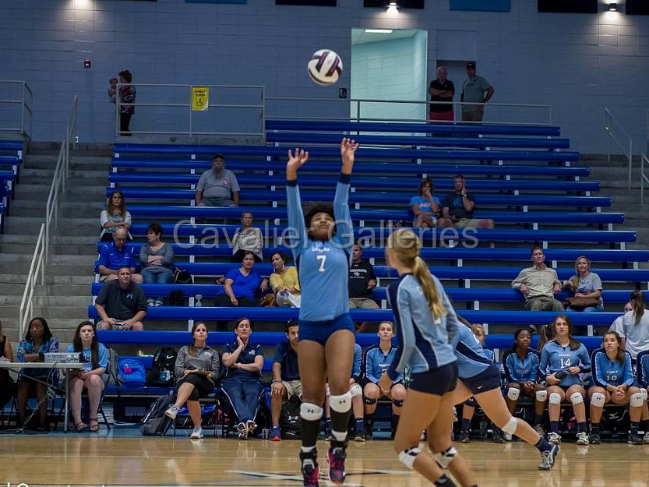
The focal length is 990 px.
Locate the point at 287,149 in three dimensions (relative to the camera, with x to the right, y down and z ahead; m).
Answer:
(-0.70, -1.74, 18.36)

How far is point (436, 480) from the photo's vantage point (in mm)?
6084

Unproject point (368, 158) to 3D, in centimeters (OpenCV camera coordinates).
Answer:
(84, -164, 1903)

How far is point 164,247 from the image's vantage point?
1477cm

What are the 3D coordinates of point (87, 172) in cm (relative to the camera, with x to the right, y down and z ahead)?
(-438, -131, 1828)

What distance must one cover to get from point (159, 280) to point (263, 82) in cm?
753

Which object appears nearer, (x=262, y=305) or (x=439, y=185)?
(x=262, y=305)

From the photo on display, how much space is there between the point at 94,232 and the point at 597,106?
11.2 m

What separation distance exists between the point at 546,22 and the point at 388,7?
137 inches

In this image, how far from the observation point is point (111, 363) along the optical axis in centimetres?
1272

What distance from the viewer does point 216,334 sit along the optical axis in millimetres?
13599

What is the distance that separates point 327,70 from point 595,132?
1307 centimetres

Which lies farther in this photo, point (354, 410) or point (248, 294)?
point (248, 294)

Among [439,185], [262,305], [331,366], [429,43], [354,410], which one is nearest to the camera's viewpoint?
[331,366]

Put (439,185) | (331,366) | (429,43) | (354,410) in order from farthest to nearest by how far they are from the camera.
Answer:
(429,43), (439,185), (354,410), (331,366)

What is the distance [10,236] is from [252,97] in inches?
260

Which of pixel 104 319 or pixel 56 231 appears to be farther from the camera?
pixel 56 231

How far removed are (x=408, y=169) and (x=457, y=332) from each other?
1218 cm

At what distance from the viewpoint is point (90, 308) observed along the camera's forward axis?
13.9m

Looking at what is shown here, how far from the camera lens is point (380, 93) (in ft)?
76.9

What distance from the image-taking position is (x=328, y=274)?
266 inches

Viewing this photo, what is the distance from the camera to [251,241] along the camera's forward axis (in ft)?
49.3

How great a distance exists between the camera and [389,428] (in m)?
13.2
